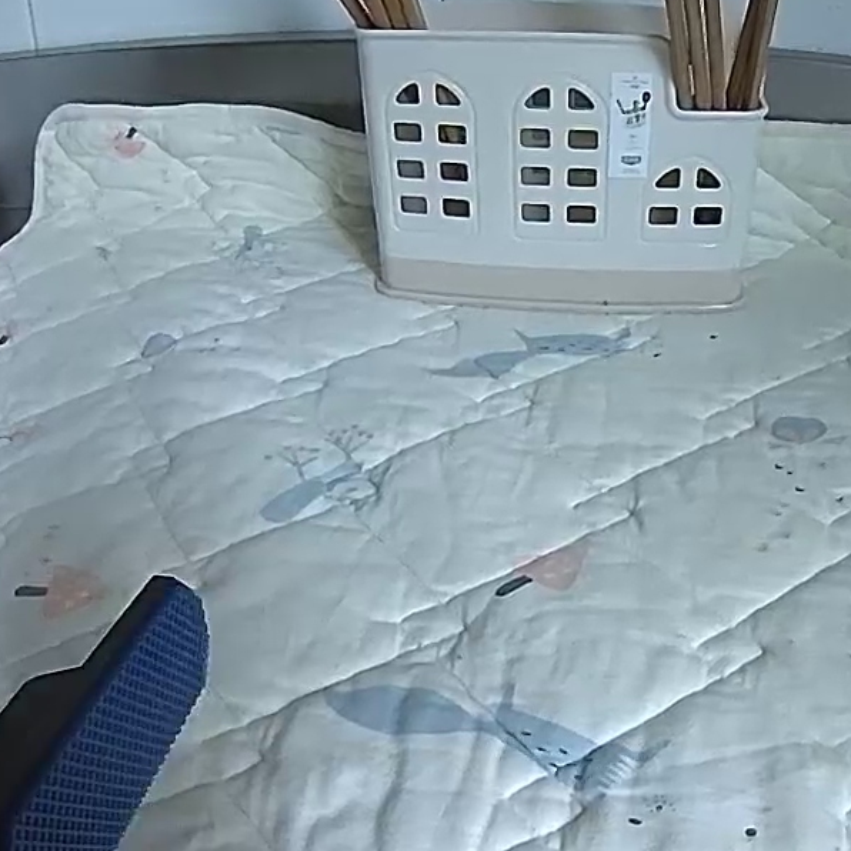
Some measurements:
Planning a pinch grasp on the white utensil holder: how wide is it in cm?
approx. 19 centimetres
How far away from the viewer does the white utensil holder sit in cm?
approx. 42 centimetres
